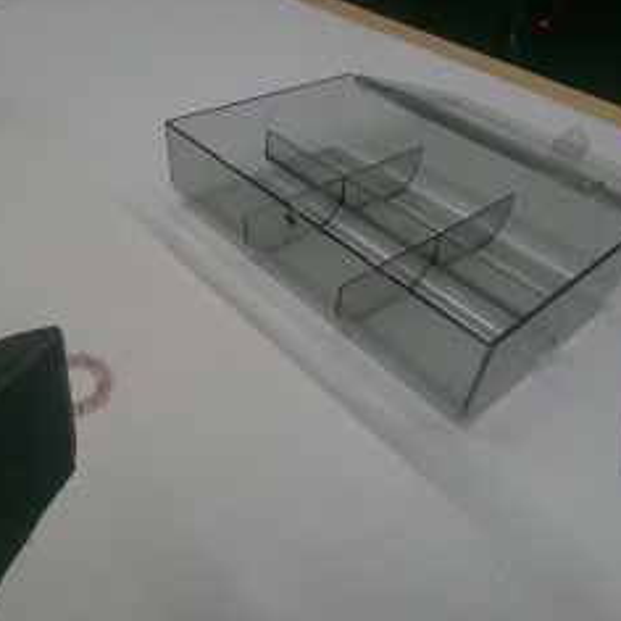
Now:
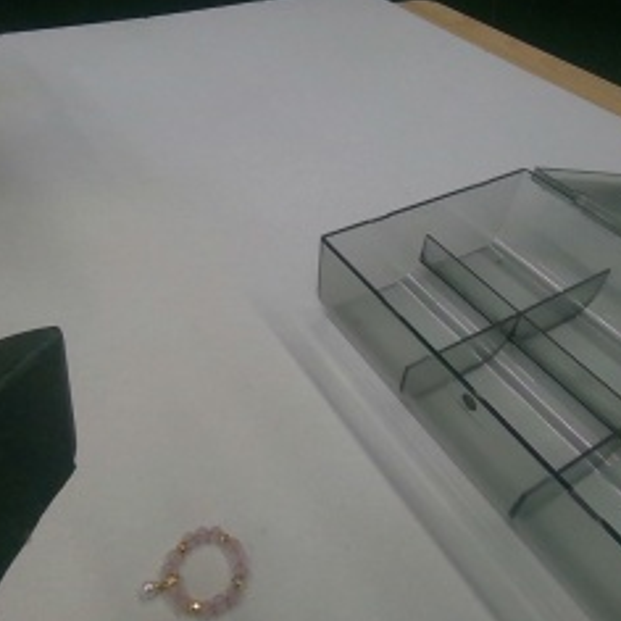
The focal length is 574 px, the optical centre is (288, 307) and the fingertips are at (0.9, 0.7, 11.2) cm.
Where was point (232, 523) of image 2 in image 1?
[97, 349]
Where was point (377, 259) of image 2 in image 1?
[225, 150]
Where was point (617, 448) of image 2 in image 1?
[437, 274]
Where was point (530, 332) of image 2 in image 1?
[363, 200]
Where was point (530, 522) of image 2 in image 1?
[361, 327]
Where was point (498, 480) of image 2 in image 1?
[328, 290]
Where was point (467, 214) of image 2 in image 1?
[303, 114]
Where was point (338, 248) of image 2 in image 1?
[183, 130]
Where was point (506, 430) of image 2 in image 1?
[331, 239]
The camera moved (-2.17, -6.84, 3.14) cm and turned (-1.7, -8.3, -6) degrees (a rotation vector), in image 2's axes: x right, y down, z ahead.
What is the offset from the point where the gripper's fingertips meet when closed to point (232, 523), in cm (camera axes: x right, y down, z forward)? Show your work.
Same point in image 1: (97, 349)
Lens distortion: small
Without the rotation = (97, 349) rotated by (1.7, 8.3, 6) degrees = (183, 316)
Parallax in y = 316 − 523 = -207 px
Pixels from centre = 316 − 307 = 9 px
Depth = (focal length × move down − pixels from centre × move ahead) / parallax = (574 × (-6.84) − 9 × 3.14) / (-207) = (-3926.16 − 28.26) / (-207) = -3954.42 / (-207) = 19.1 cm
Right of the camera = (x − centre x) × depth / focal length = (232 − 288) × 19.1 / 574 = -1.9 cm
Down from the camera = (y − centre y) × depth / focal length = (523 − 307) × 19.1 / 574 = 7.2 cm
Offset = (right, down, depth) − fingertips = (-1.9, 7.2, 19.1) − (0.9, 0.7, 11.2) = (-2.8, 6.5, 7.9) cm
Between the fingers? no
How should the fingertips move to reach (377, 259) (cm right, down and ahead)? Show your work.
Same point in image 1: (225, 150)
Lens distortion: small
Without the rotation = (225, 150) rotated by (1.7, 8.3, 6) degrees = (326, 131)
Parallax in y = 131 − 259 = -128 px
Pixels from centre = 131 − 307 = -176 px
Depth = (focal length × move down − pixels from centre × move ahead) / parallax = (574 × (-6.84) − (-176) × 3.14) / (-128) = (-3926.16 − (-552.64)) / (-128) = -3373.52 / (-128) = 26.4 cm
Right of the camera = (x − centre x) × depth / focal length = (377 − 288) × 26.4 / 574 = 4.1 cm
Down from the camera = (y − centre y) × depth / focal length = (259 − 307) × 26.4 / 574 = -2.2 cm
Offset = (right, down, depth) − fingertips = (4.1, -2.2, 26.4) − (0.9, 0.7, 11.2) = (3.2, -2.9, 15.2) cm
Between the fingers? no
